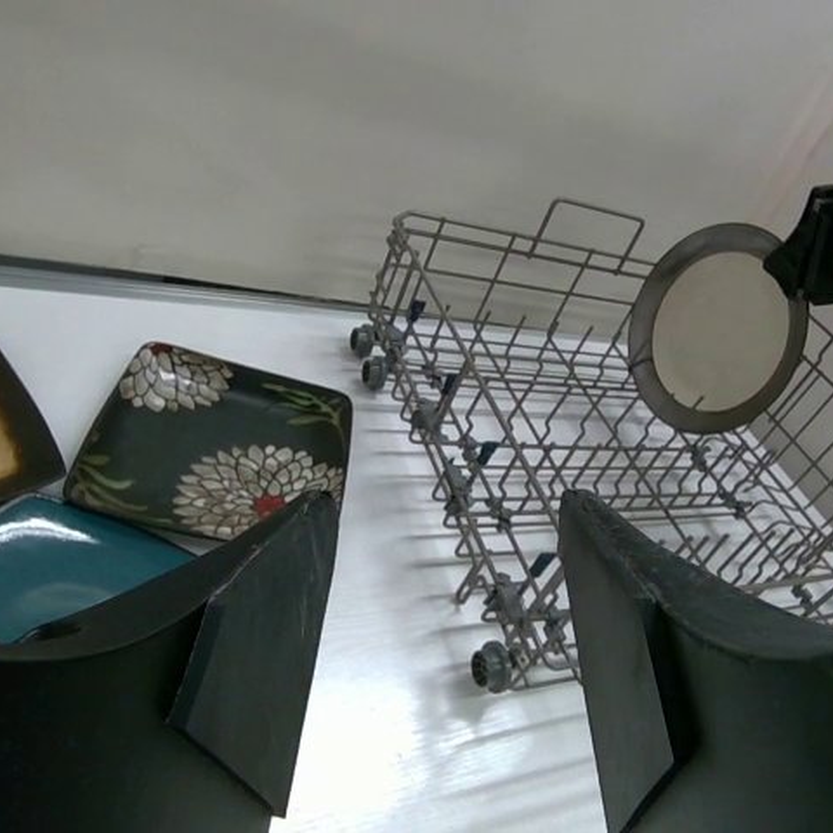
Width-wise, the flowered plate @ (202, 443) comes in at 19.2 centimeters.
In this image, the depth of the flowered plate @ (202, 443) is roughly 54.5 centimeters.
